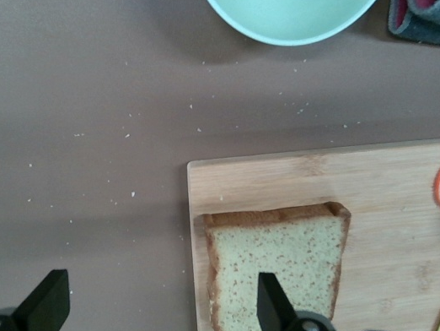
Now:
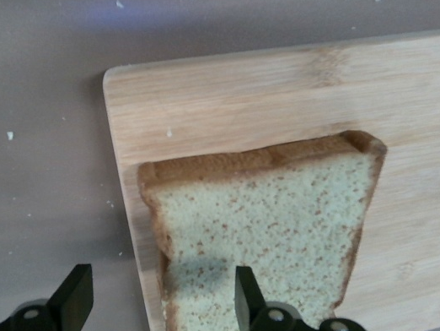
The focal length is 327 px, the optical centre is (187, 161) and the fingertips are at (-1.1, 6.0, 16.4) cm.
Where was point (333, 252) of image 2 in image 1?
[322, 280]
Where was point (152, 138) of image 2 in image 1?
[211, 200]
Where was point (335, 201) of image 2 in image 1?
[320, 245]
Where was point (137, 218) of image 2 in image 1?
[198, 247]
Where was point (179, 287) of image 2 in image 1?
[221, 292]
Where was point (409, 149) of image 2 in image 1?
[373, 215]
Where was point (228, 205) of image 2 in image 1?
[253, 242]
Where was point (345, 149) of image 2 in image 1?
[324, 213]
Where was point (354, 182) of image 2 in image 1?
[331, 234]
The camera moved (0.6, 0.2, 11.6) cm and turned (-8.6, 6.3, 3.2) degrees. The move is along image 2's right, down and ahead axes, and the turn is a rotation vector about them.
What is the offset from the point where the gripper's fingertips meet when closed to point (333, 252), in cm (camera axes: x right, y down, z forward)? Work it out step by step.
In image 1: (322, 280)
Lens distortion: small
Corrected for the turn = (322, 280) rotated by (8.6, -6.3, -3.2) degrees = (282, 217)
Shift in x = 282 - 333 = -51 px
Pixels from centre = 282 - 187 = 95 px
Depth = (focal length * move right - pixels from centre * move ahead) / shift = (327 * 0.6 - 95 * 11.6) / (-51) = (196.2 - 1102) / (-51) = -905.8 / (-51) = 17.8 cm
Right of the camera = (x - centre x) * depth / focal length = (333 - 187) * 17.8 / 327 = 7.9 cm
Down from the camera = (y - centre y) * depth / focal length = (252 - 161) * 17.8 / 327 = 5.0 cm
Offset = (right, down, depth) - fingertips = (7.9, 5.0, 17.8) - (-1.1, 6.0, 16.4) = (9.0, -1.0, 1.4) cm
Between the fingers? no
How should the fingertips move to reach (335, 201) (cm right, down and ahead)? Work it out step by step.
In image 1: (320, 245)
Lens distortion: small
Corrected for the turn = (320, 245) rotated by (8.6, -6.3, -3.2) degrees = (280, 186)
Shift in x = 280 - 335 = -55 px
Pixels from centre = 280 - 187 = 93 px
Depth = (focal length * move right - pixels from centre * move ahead) / shift = (327 * 0.6 - 93 * 11.6) / (-55) = (196.2 - 1078.8) / (-55) = -882.6 / (-55) = 16.0 cm
Right of the camera = (x - centre x) * depth / focal length = (335 - 187) * 16.0 / 327 = 7.2 cm
Down from the camera = (y - centre y) * depth / focal length = (201 - 161) * 16.0 / 327 = 2.0 cm
Offset = (right, down, depth) - fingertips = (7.2, 2.0, 16.0) - (-1.1, 6.0, 16.4) = (8.3, -4.0, -0.4) cm
Between the fingers? no
